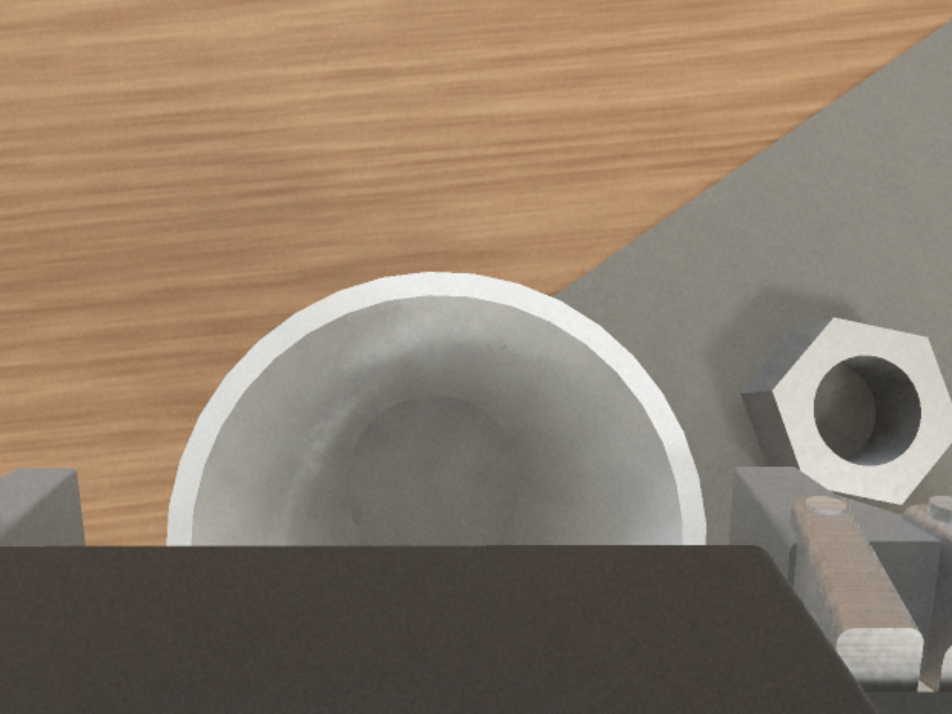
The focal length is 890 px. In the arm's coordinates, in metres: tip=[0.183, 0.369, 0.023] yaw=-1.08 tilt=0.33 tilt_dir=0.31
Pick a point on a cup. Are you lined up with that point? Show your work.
Cup: at (436, 429)
Spot straight below the gripper: (413, 485)
Gap right in the image: about 0.005 m
Gap up in the image: about 0.013 m
Image right, in the arm's axes = (cos(yaw), sin(yaw)) = (cos(-1.08), sin(-1.08)) = (0.471, -0.882)
Image up, in the arm's axes = (-sin(yaw), cos(yaw)) = (0.882, 0.471)
Move = gap right * image right + gap up * image up = 0.005 * (0.471, -0.882) + 0.013 * (0.882, 0.471) = (0.014, 0.002) m
Target = tip + move = (0.183, 0.369) + (0.014, 0.002) = (0.197, 0.371) m
Distance to move = sqrt(0.014^2 + 0.002^2) = 0.014 m
Lined up (within 0.02 m)? 0.014 < 0.02, so yes
